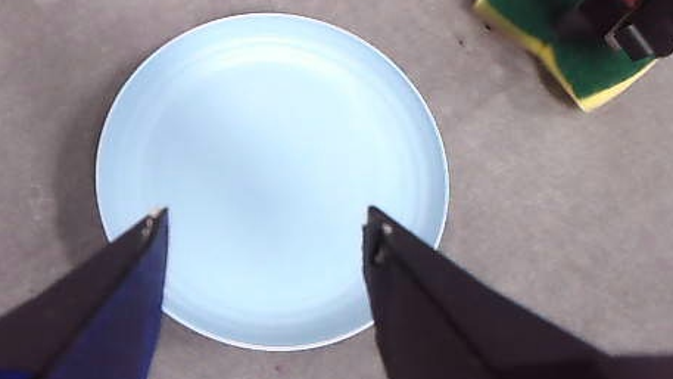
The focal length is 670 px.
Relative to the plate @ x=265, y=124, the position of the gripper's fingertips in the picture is lower.
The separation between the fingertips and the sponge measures 0.365 meters.
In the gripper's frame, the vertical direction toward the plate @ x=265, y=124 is down.
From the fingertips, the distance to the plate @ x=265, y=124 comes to 0.285 meters.
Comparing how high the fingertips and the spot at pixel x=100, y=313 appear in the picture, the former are higher.
